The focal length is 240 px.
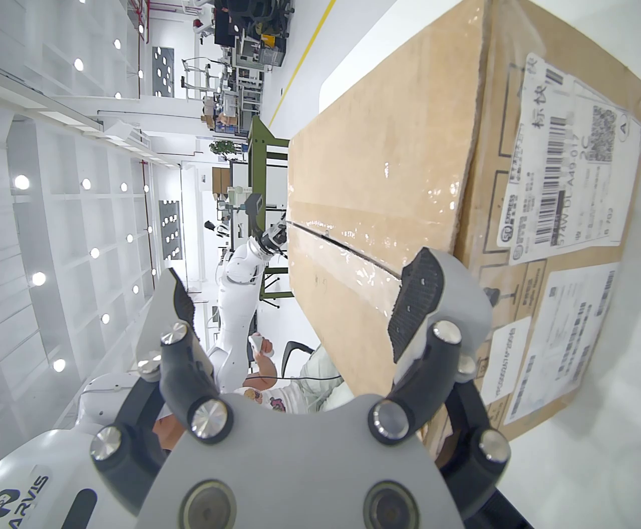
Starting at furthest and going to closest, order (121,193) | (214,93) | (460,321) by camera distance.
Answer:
1. (121,193)
2. (214,93)
3. (460,321)

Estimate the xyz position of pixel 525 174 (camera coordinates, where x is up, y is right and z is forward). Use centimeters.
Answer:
(3.3, 8.7, 9.0)

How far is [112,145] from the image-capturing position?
209.96 inches

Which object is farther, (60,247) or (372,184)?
(60,247)

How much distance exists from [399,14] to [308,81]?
2.698 m

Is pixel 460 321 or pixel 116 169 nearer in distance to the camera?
pixel 460 321

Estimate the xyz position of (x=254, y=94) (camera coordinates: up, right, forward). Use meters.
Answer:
(3.290, -1.136, 4.787)

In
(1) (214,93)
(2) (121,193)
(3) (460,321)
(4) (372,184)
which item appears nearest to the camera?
(3) (460,321)

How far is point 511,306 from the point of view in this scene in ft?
0.350

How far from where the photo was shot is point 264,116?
4683 millimetres

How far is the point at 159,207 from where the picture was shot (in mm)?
6291

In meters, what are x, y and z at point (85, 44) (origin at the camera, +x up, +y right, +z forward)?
(3.836, -4.064, 3.855)

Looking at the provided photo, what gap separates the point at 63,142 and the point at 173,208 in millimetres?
2521

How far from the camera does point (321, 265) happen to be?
252 mm

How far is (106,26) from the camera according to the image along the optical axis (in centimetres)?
413.9

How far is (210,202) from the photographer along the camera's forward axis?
235.52 inches

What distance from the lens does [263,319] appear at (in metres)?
5.075

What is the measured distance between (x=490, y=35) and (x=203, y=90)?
21.548 ft

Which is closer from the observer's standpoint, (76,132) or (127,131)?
(76,132)

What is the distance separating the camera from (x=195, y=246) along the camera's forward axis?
626.0 centimetres

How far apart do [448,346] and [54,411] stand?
627.8 centimetres

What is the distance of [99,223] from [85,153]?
1433 mm

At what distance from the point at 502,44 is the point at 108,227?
6.882 metres
